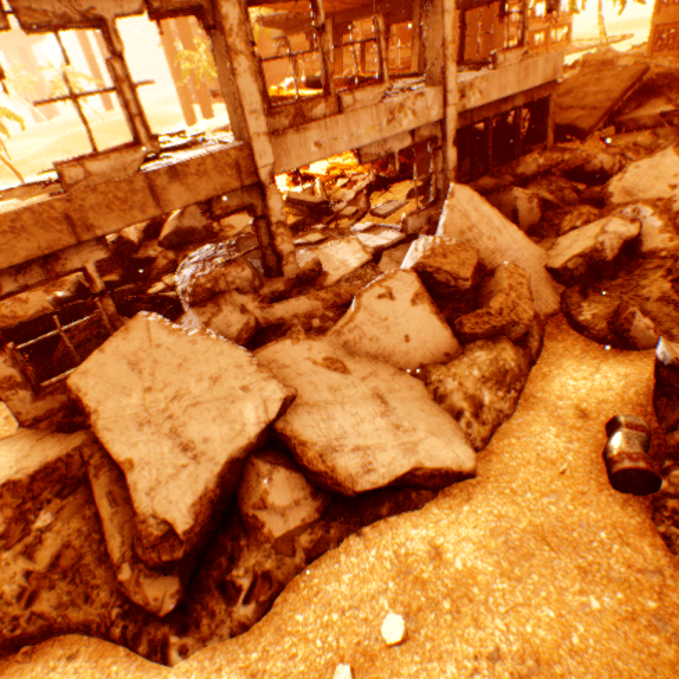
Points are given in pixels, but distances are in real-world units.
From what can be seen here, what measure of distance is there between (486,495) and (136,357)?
16.4ft

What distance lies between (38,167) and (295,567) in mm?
62546

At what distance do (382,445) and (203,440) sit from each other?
2.28 metres

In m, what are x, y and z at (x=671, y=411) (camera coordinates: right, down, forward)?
(4.45, 0.93, 6.14)

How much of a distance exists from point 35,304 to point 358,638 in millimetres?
10179

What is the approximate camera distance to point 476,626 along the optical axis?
183 inches

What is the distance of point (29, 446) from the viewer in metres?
6.74

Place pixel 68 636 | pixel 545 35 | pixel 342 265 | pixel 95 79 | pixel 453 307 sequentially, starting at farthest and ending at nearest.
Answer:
pixel 95 79 > pixel 545 35 > pixel 342 265 > pixel 453 307 > pixel 68 636

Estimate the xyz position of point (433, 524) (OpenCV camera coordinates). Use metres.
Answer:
(1.11, 2.14, 5.48)

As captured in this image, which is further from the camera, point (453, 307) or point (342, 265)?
point (342, 265)

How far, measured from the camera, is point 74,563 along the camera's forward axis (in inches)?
229

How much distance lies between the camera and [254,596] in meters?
5.33

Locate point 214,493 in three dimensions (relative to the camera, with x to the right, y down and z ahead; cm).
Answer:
(-142, 172, 522)

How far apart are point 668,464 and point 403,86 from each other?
10038 mm

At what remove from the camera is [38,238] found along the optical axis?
585 cm

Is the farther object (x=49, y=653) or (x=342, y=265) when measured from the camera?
(x=342, y=265)

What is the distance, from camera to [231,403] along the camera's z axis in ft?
19.2

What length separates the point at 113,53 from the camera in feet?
18.5

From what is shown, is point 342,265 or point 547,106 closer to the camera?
point 342,265

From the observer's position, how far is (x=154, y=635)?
5296 millimetres

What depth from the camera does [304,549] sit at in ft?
18.3

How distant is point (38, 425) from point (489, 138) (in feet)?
39.8

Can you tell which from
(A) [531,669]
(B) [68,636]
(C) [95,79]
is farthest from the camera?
(C) [95,79]
